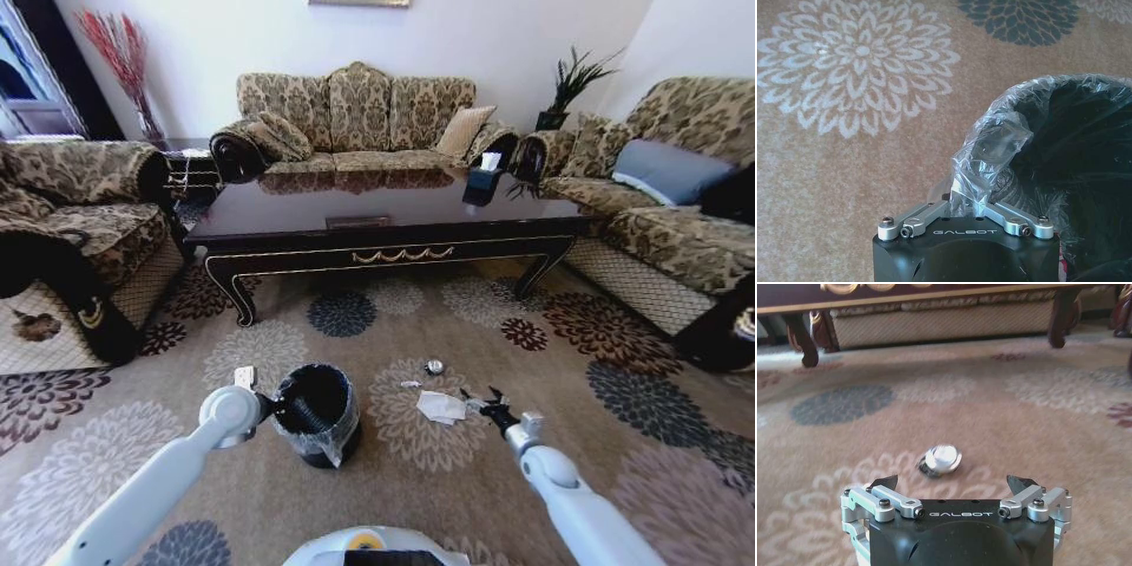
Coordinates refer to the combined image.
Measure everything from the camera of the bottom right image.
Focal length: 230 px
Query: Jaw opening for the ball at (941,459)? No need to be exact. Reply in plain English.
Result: The physical width of the ball at (941,459) comes out to 8cm.
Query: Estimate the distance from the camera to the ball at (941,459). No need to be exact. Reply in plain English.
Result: Measured from the camera, the ball at (941,459) is 42cm away.
